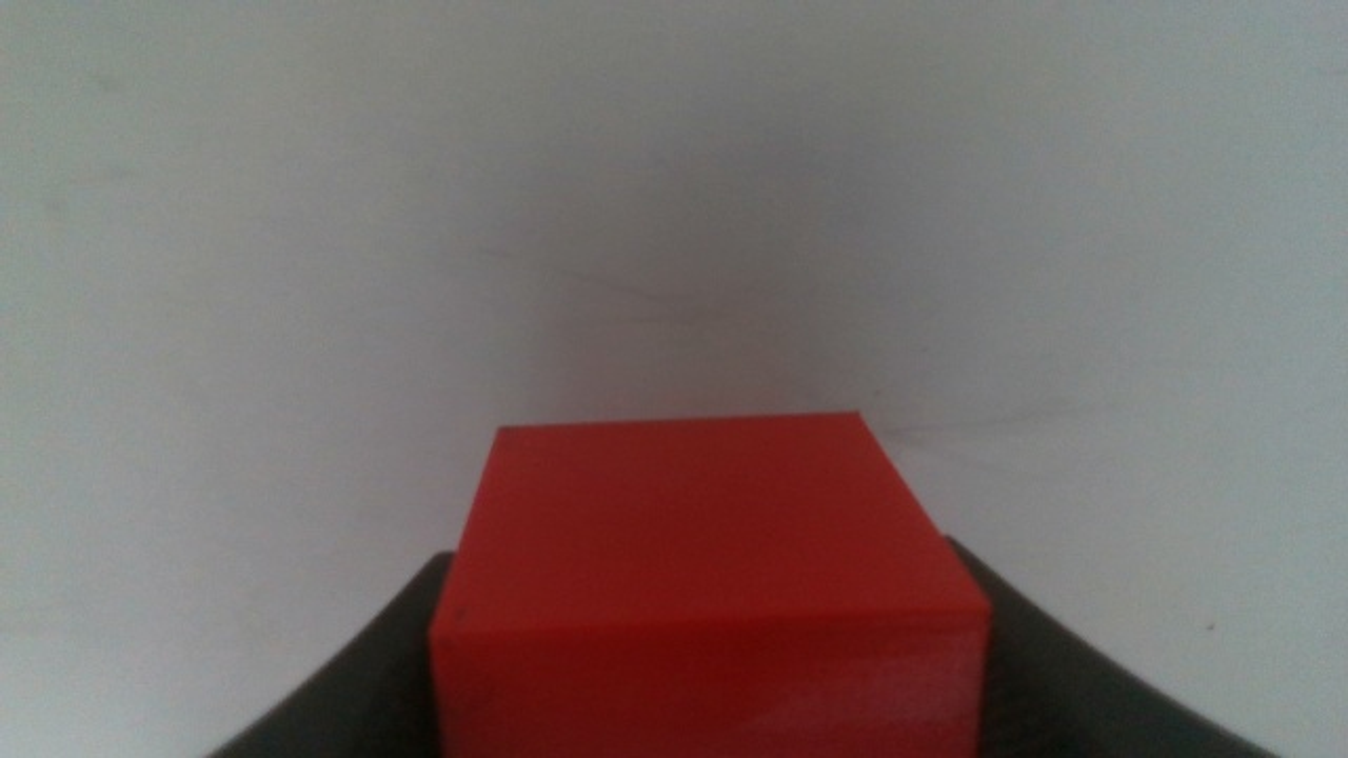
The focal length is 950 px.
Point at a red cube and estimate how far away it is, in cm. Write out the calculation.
Position in the image: (712, 601)
Edge pixels: (445, 585), (976, 585)
Size in pixels = 976 - 445 = 531 px
True size ≈ 5.5 cm
Distance = focal length * true size / size in pixels = 950 * 5.5 / 531 = 9.8 cm
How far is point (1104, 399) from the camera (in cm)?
16.9
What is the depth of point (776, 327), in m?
0.16
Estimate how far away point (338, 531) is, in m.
0.16
